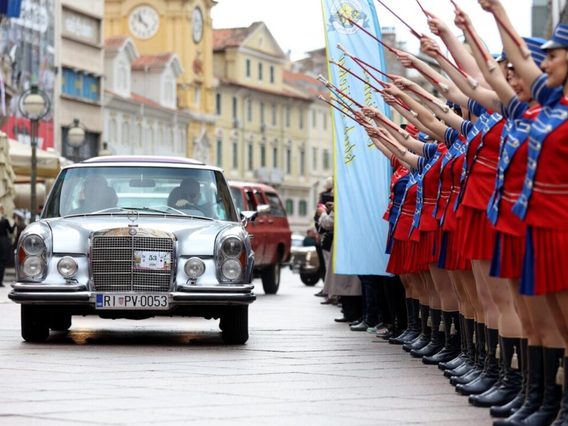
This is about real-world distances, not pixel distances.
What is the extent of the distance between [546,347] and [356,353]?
496 centimetres

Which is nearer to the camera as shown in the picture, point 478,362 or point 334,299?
point 478,362

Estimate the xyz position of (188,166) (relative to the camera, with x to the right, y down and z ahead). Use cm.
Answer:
(-94, -46, 1388)

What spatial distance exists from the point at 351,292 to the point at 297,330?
1581 mm

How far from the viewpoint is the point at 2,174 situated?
97.8 ft

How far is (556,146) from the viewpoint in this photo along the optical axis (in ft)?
22.0

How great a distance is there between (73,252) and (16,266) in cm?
63

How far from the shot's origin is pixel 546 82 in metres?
6.86

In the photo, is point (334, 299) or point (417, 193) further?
point (334, 299)

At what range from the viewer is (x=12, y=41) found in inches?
2450

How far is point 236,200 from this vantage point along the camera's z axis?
87.1ft

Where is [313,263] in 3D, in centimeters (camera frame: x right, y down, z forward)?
(72, 123, 3413)

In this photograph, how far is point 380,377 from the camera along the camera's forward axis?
390 inches

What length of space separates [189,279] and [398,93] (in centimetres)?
291

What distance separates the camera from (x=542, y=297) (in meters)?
7.20

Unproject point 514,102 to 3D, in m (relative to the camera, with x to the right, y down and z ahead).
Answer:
(1.20, -0.58, 7.35)

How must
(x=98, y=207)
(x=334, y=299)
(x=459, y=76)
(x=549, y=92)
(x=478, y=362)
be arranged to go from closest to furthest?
(x=549, y=92) < (x=459, y=76) < (x=478, y=362) < (x=98, y=207) < (x=334, y=299)

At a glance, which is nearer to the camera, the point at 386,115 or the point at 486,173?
the point at 486,173

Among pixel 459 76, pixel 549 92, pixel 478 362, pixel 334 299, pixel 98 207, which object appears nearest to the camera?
pixel 549 92

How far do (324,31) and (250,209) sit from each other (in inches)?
478

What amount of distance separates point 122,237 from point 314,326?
4.49 meters

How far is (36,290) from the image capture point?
12085mm

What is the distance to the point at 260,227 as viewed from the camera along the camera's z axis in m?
26.7
